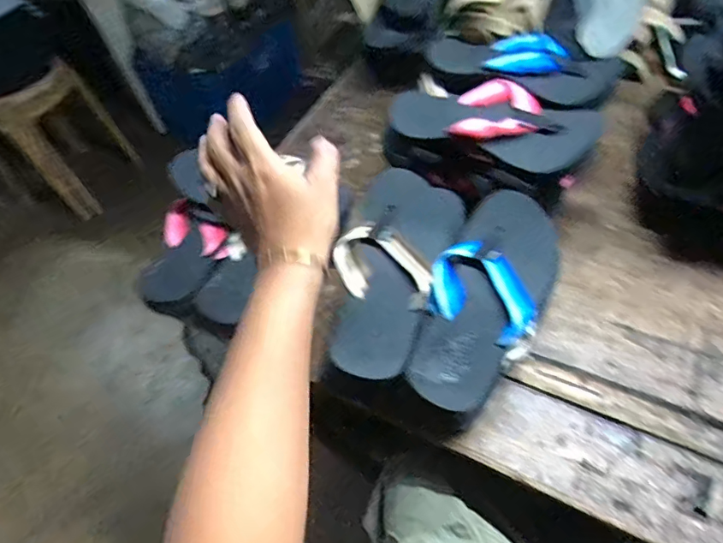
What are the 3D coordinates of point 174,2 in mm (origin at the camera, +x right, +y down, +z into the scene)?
(-606, -878, 1656)

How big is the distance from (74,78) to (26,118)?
18.4 cm

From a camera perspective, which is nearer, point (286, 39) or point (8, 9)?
point (8, 9)

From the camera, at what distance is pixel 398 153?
24.25 inches

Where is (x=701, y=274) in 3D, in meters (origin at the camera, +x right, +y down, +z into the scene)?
(0.410, 0.004, 0.570)

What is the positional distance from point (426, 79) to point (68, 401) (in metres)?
1.296

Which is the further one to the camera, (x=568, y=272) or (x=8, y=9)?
(x=8, y=9)

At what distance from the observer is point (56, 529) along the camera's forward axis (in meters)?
1.191

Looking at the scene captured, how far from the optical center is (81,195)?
1689mm

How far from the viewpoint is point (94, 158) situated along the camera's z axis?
1.682 m

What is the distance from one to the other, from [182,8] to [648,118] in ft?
5.074

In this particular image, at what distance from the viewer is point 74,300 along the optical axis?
4.877 feet

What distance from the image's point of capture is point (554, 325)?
55.8 centimetres

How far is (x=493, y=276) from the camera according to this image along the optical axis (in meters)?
0.472

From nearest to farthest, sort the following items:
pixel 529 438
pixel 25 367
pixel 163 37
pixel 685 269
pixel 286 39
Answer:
pixel 529 438
pixel 685 269
pixel 25 367
pixel 163 37
pixel 286 39

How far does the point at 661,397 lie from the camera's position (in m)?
0.499

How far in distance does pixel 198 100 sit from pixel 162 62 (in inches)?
6.47

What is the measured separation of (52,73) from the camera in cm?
154.6

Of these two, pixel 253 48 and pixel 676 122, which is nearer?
pixel 676 122

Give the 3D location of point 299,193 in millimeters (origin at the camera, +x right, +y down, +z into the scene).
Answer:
(-49, -63, 404)

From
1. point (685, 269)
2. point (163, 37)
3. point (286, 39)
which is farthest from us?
point (286, 39)

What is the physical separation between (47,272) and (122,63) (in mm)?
780

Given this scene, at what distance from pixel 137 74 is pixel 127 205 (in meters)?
0.460
